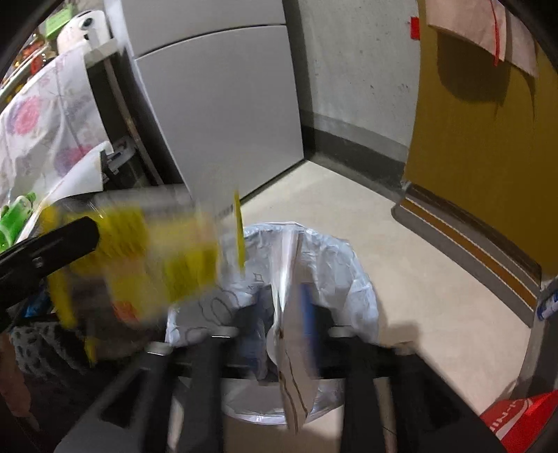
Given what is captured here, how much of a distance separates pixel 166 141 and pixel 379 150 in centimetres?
67.6

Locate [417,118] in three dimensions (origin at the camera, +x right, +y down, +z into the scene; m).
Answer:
(0.368, -0.318, 0.429)

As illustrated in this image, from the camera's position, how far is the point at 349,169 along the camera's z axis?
81.3 centimetres

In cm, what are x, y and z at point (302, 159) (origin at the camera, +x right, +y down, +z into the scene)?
(9.7, -34.0, 90.4)

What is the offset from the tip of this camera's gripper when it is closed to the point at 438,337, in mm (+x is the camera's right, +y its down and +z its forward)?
(379, 205, 244)

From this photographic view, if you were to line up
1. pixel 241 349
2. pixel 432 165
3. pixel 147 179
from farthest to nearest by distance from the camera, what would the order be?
pixel 147 179, pixel 432 165, pixel 241 349

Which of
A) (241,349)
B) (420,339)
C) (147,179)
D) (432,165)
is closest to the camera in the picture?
(241,349)

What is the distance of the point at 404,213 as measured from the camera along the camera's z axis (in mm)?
629

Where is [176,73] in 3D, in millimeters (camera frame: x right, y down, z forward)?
(-255, -400, 364)

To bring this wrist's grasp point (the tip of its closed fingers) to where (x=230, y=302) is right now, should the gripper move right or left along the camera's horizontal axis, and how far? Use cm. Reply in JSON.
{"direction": "left", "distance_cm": 8.1}

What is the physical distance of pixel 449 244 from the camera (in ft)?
1.721

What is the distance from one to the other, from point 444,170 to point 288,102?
1.824 ft

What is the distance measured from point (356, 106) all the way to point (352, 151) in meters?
0.187

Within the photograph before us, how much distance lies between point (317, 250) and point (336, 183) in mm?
559

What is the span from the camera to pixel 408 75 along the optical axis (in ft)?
1.304

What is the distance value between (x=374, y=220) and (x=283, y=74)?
0.570 m

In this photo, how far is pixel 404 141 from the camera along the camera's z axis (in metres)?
0.566

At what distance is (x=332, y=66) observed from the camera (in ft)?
1.803

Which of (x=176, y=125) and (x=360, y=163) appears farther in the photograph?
(x=360, y=163)

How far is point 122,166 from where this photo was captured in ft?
1.829

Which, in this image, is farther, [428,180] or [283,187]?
[283,187]

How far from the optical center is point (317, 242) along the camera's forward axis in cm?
28.3

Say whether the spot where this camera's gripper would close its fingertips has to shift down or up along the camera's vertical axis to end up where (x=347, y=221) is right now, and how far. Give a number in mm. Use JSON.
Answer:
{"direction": "up", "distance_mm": 85}

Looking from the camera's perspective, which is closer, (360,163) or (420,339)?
(420,339)

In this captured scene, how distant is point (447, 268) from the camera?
0.484m

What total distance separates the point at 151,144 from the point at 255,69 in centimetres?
39.9

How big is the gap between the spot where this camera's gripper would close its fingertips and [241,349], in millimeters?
57
